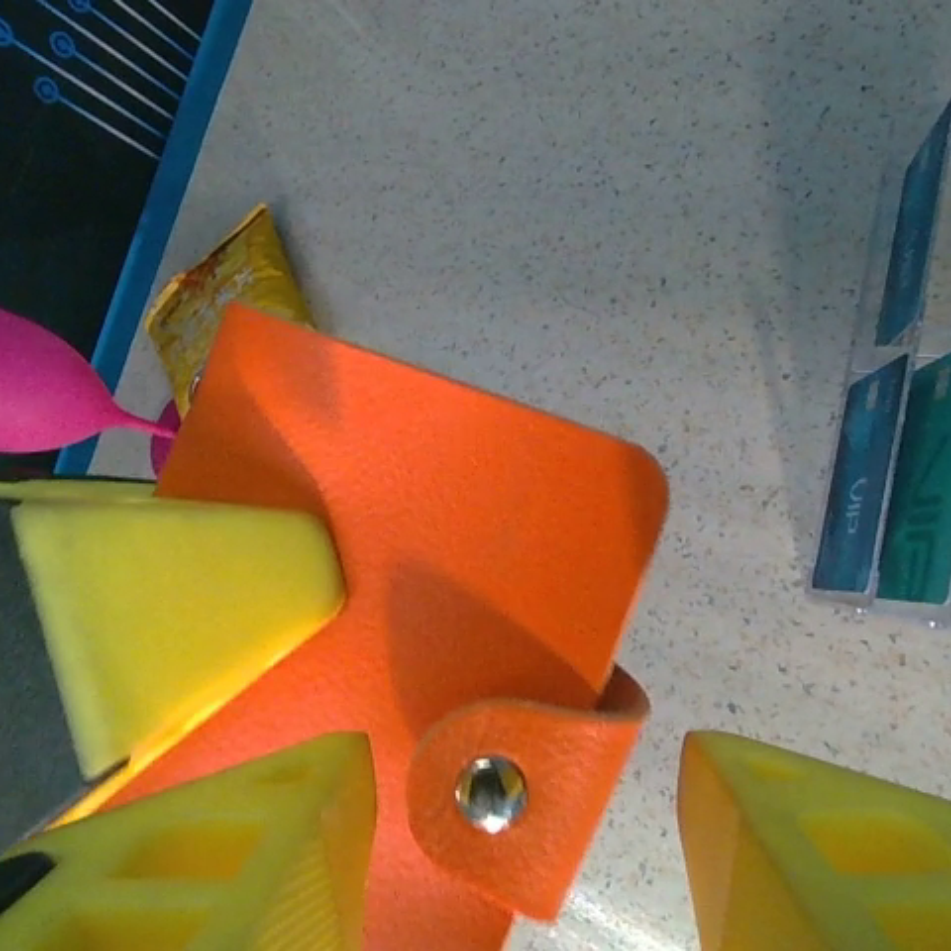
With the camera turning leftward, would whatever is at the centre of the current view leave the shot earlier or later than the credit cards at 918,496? Later.
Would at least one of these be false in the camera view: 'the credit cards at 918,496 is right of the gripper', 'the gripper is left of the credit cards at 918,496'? No.
